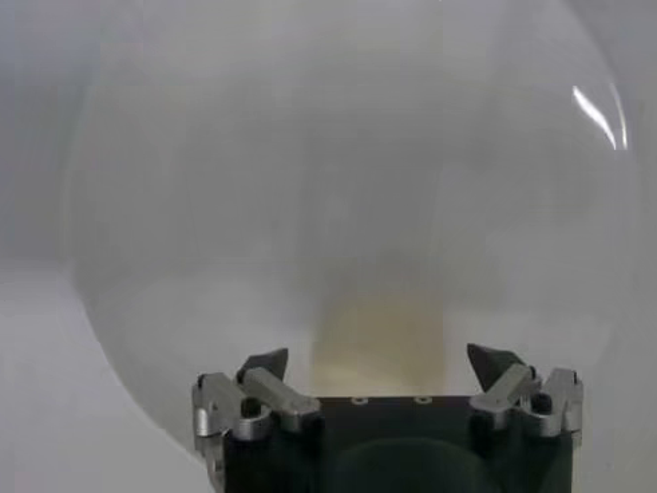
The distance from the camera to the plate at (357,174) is 24.8 cm.
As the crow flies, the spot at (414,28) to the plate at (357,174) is 8.6 cm.
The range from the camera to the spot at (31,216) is 23.0 cm.
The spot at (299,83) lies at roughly 23.7 cm from the camera.
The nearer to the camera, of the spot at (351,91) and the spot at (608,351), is the spot at (351,91).
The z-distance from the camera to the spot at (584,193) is 26.0 cm.
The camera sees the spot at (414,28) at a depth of 24.1 cm.
